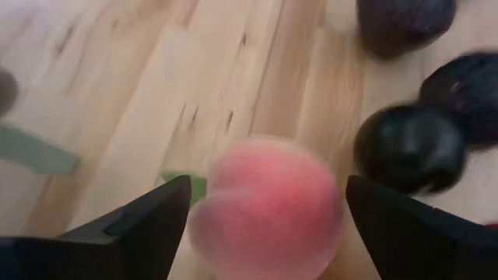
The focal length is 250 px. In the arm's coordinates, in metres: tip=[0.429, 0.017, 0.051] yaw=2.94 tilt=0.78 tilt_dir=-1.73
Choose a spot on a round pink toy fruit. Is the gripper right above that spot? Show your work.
Round pink toy fruit: at (268, 206)
Spot straight below the gripper: (274, 186)
Error right in the image ≈ -0.003 m
Error up in the image ≈ -0.011 m
Image right, in the arm's axes = (cos(yaw), sin(yaw)) = (cos(2.94), sin(2.94)) = (-0.980, 0.200)
Image up, in the arm's axes = (-sin(yaw), cos(yaw)) = (-0.200, -0.980)
Move = error right * image right + error up * image up = -0.003 * (-0.980, 0.200) + (-0.011) * (-0.200, -0.980) = (0.005, 0.010) m
Target = tip + move = (0.429, 0.017) + (0.005, 0.010) = (0.434, 0.027) m
Length of the move = sqrt(0.005^2 + 0.010^2) = 0.011 m
Lined up (within 0.02 m)? 0.011 < 0.02, so yes
